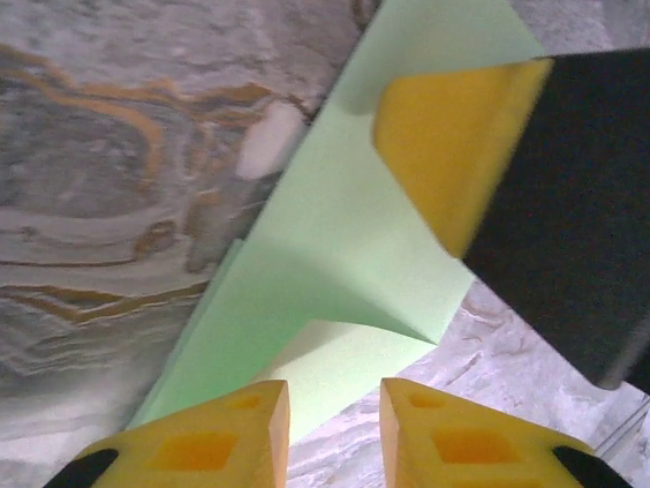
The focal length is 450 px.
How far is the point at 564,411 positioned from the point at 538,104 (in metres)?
0.345

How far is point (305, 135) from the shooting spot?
10.5cm

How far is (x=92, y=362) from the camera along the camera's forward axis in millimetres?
93

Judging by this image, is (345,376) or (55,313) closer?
(55,313)

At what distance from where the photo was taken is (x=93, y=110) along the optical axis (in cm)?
7.6

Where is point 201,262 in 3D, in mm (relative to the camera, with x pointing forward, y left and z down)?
(100, 27, 4)

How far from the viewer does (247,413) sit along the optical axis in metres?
0.075

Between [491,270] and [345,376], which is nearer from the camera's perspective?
[491,270]

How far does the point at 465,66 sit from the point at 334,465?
14.3 cm

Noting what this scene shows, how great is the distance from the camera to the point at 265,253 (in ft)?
0.363

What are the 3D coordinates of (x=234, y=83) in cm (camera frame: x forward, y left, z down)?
(9.0, 1.8, -3.2)

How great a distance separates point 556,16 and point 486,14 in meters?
0.041

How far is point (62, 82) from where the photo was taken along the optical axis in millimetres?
72

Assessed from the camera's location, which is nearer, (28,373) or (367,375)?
(28,373)

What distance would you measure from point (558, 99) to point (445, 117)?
0.066 ft

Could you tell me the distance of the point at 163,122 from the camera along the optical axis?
0.276 feet

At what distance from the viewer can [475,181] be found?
0.076 meters
